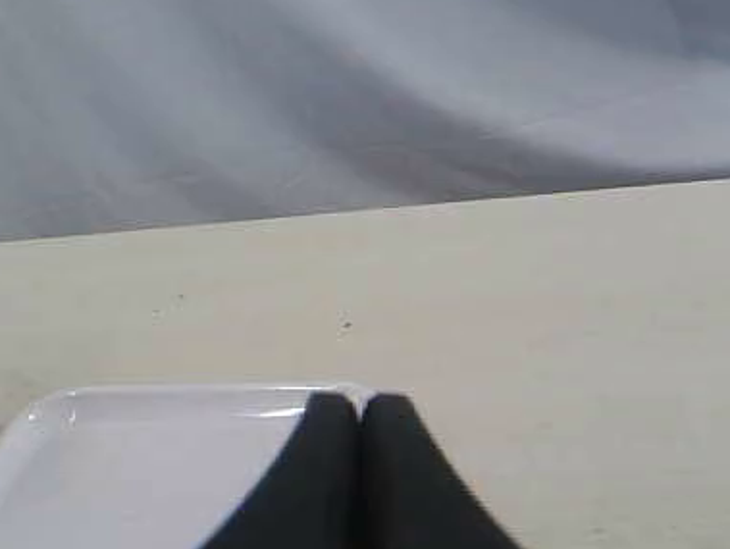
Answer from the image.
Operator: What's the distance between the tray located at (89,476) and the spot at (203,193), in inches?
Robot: Around 34.7 in, point to point.
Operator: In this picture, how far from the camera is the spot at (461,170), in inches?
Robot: The camera is 50.5 in from the spot at (461,170).
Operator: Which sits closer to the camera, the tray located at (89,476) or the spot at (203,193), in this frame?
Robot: That would be the tray located at (89,476).
